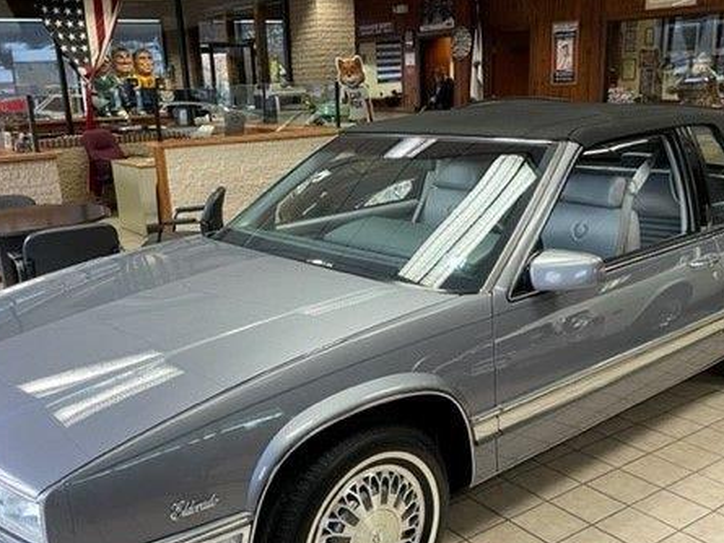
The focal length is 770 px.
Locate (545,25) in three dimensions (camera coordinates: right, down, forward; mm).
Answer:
(2755, -3692, 11784)

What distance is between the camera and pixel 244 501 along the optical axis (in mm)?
1707

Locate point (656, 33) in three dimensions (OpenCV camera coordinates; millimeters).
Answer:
(3977, -3216, 10643)

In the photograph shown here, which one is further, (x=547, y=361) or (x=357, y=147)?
(x=357, y=147)

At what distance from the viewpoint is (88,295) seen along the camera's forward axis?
2.37 metres

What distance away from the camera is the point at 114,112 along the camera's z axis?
1066cm

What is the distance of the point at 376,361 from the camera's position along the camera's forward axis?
1936 mm

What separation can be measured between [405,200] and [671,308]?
1024 mm

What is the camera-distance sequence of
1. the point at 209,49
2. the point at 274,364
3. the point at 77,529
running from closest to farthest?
the point at 77,529 < the point at 274,364 < the point at 209,49

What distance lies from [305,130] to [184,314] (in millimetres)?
6146

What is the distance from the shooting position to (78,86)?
9835 mm

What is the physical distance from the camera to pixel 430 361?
2.04m

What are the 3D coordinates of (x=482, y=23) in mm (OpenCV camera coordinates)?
(1965, -4050, 12820)

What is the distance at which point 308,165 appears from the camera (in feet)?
10.2

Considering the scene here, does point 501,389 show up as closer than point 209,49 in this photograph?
Yes

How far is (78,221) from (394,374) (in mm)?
3156

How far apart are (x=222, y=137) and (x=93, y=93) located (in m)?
3.50

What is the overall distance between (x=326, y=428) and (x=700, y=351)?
182cm

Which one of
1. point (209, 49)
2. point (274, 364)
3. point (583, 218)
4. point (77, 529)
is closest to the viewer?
point (77, 529)

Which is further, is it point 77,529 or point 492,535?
point 492,535

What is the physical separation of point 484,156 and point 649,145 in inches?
29.6

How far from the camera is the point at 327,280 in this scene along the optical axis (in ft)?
7.59

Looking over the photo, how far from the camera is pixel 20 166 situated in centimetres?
641
